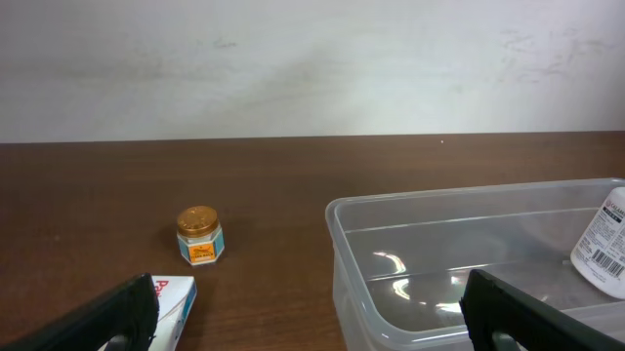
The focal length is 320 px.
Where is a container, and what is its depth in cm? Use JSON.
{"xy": [413, 238], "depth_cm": 29.6}
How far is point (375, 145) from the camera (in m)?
0.61
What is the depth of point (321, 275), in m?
0.32
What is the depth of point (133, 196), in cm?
42.6
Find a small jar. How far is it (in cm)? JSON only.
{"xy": [200, 234], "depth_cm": 30.5}
